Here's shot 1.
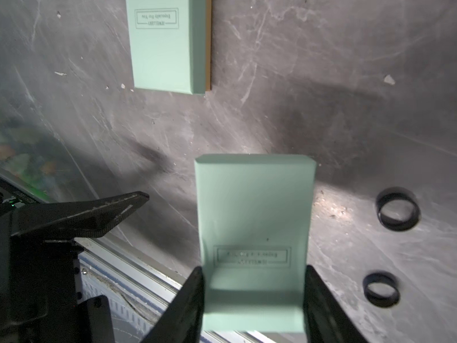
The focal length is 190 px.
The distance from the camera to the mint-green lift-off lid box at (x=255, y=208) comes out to 8.5 cm.
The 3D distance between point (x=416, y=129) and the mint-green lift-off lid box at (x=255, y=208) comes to 10.5 cm.
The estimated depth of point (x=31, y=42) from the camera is 23.1 cm.
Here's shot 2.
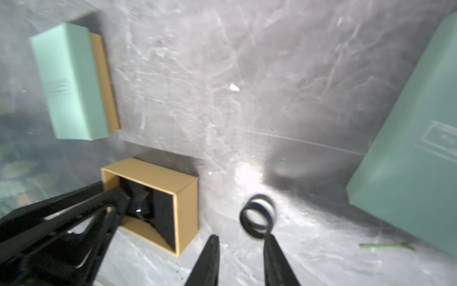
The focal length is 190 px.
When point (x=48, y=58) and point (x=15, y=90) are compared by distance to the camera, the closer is point (x=48, y=58).
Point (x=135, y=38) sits 14.5 cm from the camera.
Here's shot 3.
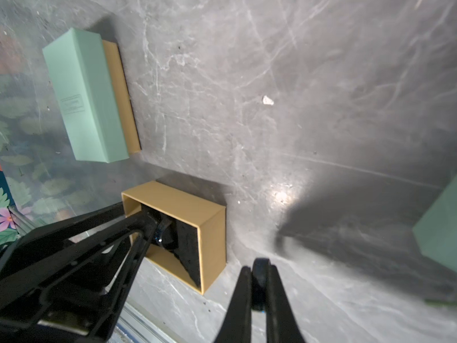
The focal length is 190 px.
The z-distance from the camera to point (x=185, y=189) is 15.1 cm.
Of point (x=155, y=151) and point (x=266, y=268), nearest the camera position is point (x=266, y=268).
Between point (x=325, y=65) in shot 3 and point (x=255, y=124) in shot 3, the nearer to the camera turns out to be point (x=325, y=65) in shot 3.
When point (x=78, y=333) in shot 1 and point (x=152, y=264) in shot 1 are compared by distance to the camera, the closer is point (x=78, y=333) in shot 1.
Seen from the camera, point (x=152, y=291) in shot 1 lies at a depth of 27.0 cm.
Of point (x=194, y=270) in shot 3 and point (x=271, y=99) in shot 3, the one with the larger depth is point (x=194, y=270) in shot 3.
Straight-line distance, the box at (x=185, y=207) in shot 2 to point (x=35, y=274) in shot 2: 9.9 cm.
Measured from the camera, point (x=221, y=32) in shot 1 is 13.6 cm away.
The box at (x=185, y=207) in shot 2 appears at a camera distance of 13.7 cm.
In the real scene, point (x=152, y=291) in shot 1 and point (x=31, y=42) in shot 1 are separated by 30.5 cm, point to point.
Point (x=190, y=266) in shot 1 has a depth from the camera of 22.6 cm.
